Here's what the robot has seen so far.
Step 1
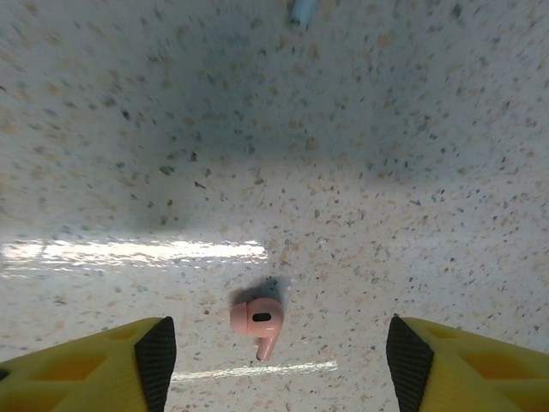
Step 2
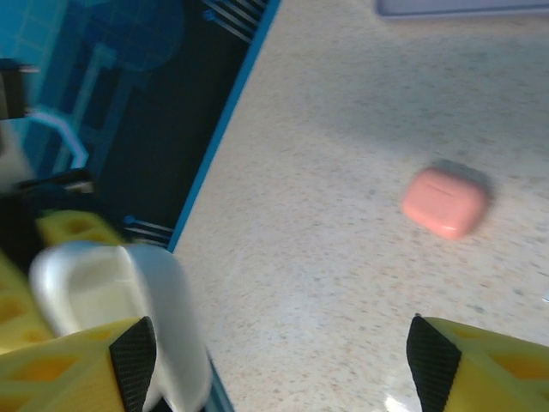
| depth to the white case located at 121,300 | 10.6 centimetres |
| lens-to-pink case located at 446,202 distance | 23.9 centimetres |
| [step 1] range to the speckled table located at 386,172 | 12.9 centimetres |
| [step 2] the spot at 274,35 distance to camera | 58.2 centimetres |
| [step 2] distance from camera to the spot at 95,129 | 60.6 centimetres |
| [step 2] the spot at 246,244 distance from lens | 47.2 centimetres |
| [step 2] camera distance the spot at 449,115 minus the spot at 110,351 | 20.8 centimetres |
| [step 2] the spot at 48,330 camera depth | 10.2 centimetres |
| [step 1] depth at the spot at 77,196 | 11.1 centimetres |
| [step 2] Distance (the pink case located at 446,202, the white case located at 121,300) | 21.9 centimetres |
